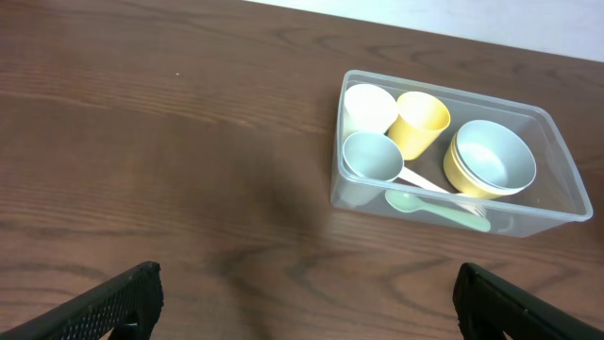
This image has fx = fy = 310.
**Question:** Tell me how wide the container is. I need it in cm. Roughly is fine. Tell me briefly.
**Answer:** I'd say 20 centimetres.

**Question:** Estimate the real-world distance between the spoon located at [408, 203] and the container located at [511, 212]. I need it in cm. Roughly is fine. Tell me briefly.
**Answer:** I'd say 12 centimetres.

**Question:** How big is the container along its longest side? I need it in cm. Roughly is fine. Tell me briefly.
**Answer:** My estimate is 32 centimetres.

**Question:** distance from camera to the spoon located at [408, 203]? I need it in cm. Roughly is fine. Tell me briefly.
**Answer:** It's about 38 centimetres away.

